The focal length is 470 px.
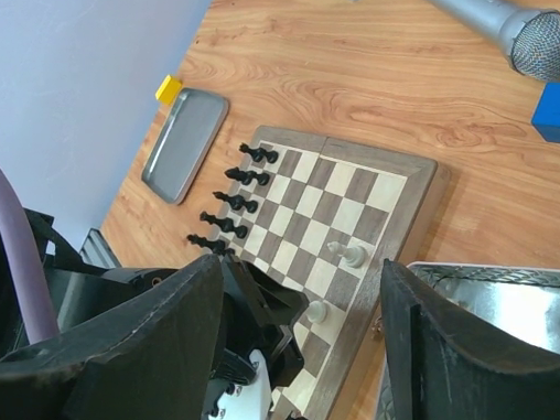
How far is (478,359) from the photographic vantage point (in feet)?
0.220

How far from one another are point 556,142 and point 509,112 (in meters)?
0.051

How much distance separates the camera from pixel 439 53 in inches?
17.65

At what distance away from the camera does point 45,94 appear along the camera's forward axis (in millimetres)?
882

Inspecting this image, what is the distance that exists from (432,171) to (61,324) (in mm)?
296

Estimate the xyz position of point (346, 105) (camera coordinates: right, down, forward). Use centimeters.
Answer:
(7.6, -11.8, 52.9)

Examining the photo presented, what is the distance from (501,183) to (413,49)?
192 mm

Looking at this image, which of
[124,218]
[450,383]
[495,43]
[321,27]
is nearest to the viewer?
[450,383]

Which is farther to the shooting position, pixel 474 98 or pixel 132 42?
pixel 132 42

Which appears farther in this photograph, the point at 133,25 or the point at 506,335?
the point at 133,25

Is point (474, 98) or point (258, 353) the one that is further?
point (474, 98)

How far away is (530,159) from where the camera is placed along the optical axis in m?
0.343

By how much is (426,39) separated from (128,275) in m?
0.391

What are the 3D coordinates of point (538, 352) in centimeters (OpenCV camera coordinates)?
(4.1, 2.3, 7.1)

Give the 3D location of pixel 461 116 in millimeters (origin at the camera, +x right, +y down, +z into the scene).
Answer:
(160, -83, 404)

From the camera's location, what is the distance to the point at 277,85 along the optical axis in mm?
657

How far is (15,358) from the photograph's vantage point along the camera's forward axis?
76 mm

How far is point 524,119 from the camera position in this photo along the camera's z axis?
1.173 ft

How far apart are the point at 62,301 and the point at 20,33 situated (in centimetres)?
81.8

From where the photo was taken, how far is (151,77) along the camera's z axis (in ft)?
3.152

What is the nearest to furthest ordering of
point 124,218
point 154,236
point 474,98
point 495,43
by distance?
point 495,43 → point 474,98 → point 154,236 → point 124,218

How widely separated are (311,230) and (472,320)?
374mm

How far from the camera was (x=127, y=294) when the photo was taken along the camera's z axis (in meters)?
0.184
